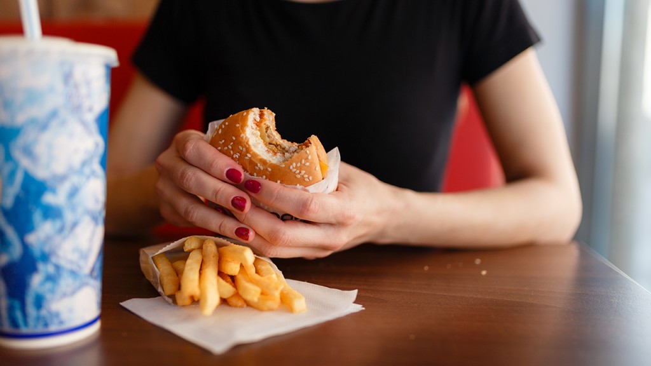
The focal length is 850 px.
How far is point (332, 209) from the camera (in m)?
0.705
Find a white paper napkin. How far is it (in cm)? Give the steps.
Position in the image: (236, 318)
Endpoints: (120, 303), (362, 309)
Size in the image = sqrt((362 - 120)**2 + (309 - 303)**2) = 242 px
Real size ~ 17.9 cm
Depth = focal length * real size / size in the image = 850 * 17.9 / 242 = 62.9 cm
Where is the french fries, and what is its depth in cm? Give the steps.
Position in the image: (225, 278)
Endpoints: (155, 264), (303, 296)
Size in the image = sqrt((303 - 155)**2 + (296 - 264)**2) = 151 px
Real size ~ 11.5 cm
Depth = focal length * real size / size in the image = 850 * 11.5 / 151 = 64.7 cm
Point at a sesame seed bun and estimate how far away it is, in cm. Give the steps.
Position in the image: (269, 150)
Endpoints: (218, 126), (325, 175)
Size in the image = sqrt((325 - 218)**2 + (175 - 126)**2) = 118 px
Real size ~ 9.7 cm
Depth = focal length * real size / size in the image = 850 * 9.7 / 118 = 69.9 cm
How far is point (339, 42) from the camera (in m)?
1.037
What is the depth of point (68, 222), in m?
0.558
